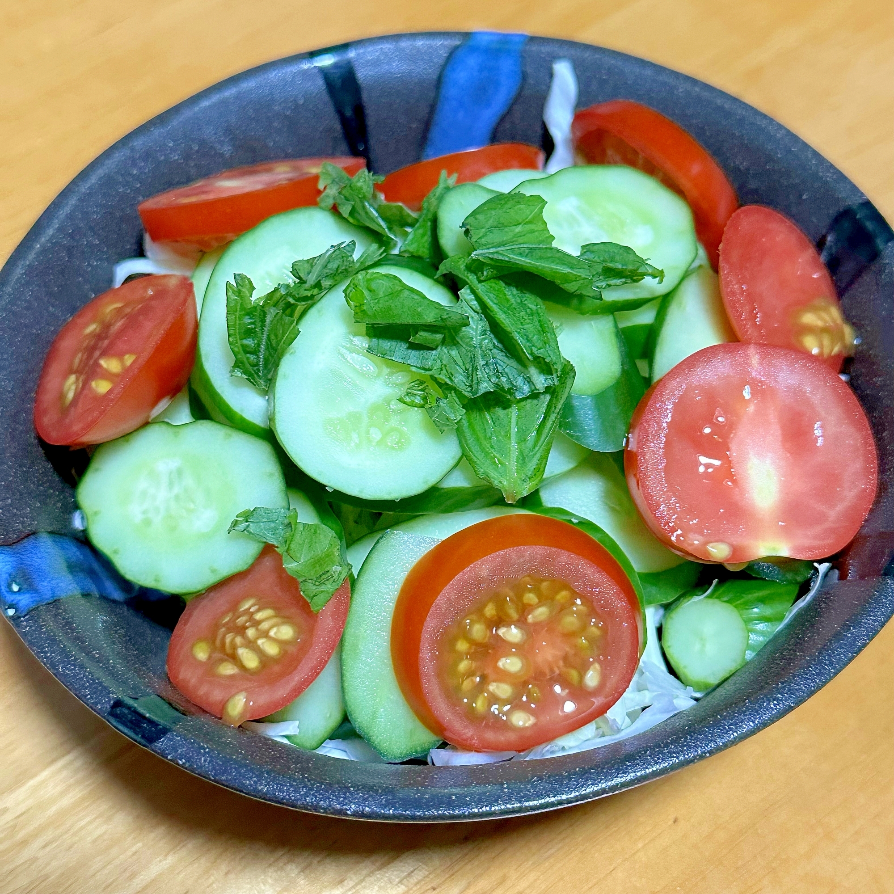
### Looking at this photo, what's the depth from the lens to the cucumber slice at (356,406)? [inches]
It's about 8.4 in away.

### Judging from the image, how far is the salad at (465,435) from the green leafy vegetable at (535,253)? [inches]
I'd say 1.3 in.

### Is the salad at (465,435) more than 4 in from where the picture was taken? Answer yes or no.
yes

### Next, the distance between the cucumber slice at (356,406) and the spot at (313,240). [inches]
They're about 1.3 in apart.

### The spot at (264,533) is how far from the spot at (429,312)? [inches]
About 1.8 in.

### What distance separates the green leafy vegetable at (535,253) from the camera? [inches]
Estimated at 8.3 in.

